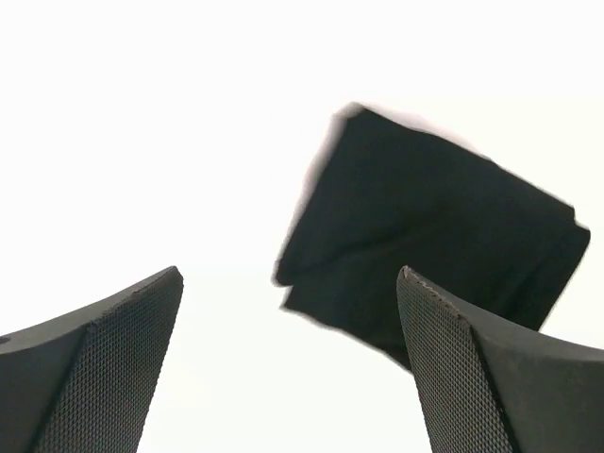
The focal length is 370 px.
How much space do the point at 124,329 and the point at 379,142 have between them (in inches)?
8.80

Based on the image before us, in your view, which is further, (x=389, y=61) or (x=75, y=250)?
(x=75, y=250)

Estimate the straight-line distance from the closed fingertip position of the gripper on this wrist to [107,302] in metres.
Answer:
0.067

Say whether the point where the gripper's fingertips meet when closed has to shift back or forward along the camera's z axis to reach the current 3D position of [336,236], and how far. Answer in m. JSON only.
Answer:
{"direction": "forward", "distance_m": 0.140}

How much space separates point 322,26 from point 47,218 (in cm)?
27.9

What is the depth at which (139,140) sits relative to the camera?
0.972 ft

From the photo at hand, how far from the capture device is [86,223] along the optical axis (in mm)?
318

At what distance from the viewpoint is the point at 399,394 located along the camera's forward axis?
323 millimetres

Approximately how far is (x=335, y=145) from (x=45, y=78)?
0.781 ft

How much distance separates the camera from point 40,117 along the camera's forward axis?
0.301m

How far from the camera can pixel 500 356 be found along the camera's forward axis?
0.227ft

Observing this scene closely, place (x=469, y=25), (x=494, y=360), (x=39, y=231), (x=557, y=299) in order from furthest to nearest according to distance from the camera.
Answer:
(x=39, y=231), (x=557, y=299), (x=469, y=25), (x=494, y=360)

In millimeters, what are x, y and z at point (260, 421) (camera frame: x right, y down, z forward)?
(-39, 179, 344)

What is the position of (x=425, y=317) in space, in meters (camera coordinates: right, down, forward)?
(0.037, 0.026, 0.112)

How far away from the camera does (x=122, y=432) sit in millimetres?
100

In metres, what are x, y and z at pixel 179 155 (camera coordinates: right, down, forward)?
(-0.098, -0.060, 0.295)

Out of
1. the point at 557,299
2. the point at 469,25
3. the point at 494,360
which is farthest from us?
the point at 557,299

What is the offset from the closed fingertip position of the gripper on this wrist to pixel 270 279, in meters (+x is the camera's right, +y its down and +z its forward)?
(-0.020, 0.025, 0.161)

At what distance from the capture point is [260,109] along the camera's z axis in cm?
28.1

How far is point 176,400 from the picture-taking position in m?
0.349

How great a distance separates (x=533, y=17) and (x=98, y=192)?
1.156 ft

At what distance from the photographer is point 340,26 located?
10.31 inches

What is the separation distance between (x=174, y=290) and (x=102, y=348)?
50mm

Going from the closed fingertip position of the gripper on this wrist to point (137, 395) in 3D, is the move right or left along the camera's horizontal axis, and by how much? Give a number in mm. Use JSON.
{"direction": "left", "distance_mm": 43}

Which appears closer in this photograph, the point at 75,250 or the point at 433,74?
the point at 433,74

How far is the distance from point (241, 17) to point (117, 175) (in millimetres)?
158

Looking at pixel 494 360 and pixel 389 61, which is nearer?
pixel 494 360
